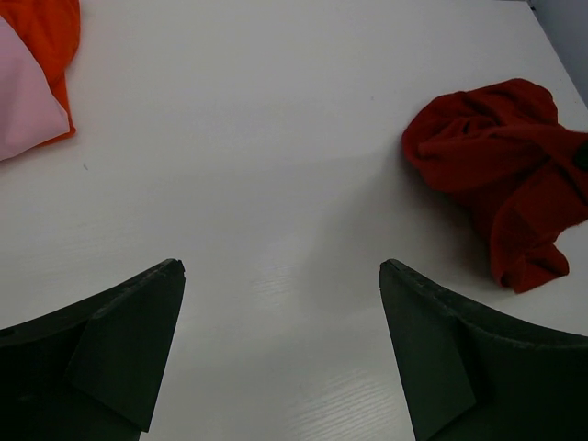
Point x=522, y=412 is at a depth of 2.4 in.
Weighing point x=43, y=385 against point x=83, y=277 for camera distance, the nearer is point x=43, y=385.
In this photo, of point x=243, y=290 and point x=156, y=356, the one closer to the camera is point x=156, y=356.
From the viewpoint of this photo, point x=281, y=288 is 14.7 in away.
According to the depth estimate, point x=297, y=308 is 14.6 in from the camera.
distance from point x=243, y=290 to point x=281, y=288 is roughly 1.5 in
